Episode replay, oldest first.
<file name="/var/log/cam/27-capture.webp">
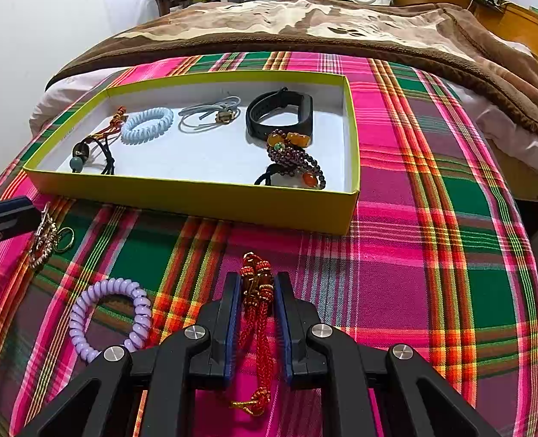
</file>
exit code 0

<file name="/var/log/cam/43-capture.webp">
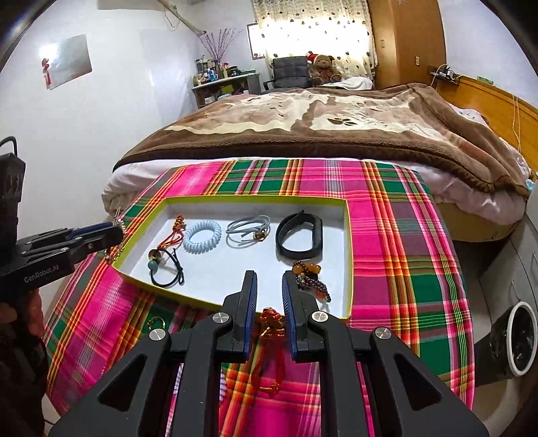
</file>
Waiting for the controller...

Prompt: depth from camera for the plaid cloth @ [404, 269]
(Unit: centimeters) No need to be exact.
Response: 19

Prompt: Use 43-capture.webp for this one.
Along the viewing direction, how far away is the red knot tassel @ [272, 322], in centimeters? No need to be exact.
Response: 14

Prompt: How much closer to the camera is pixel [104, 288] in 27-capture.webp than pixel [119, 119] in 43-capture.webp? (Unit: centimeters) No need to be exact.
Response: 105

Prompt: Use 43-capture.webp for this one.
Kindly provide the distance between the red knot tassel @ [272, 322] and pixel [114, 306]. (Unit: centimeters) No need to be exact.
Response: 22

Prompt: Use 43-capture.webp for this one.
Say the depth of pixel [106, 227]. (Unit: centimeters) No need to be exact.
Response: 15

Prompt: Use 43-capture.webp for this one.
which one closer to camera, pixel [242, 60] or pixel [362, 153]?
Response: pixel [362, 153]

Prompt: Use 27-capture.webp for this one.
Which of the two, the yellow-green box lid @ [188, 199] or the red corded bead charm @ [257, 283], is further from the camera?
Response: yellow-green box lid

